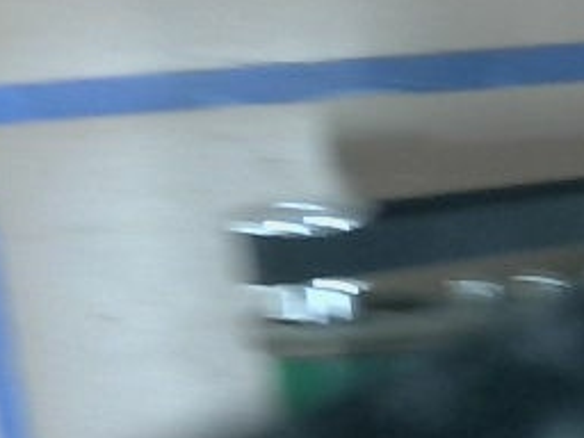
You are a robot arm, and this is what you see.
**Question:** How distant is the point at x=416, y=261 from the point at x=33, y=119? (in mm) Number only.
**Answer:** 104

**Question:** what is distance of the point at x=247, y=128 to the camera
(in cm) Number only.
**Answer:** 27

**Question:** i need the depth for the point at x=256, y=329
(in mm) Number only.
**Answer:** 283

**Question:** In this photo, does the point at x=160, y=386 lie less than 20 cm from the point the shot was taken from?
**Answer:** no

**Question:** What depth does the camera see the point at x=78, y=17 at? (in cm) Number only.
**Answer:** 27

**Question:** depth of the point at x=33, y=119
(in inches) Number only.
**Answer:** 11

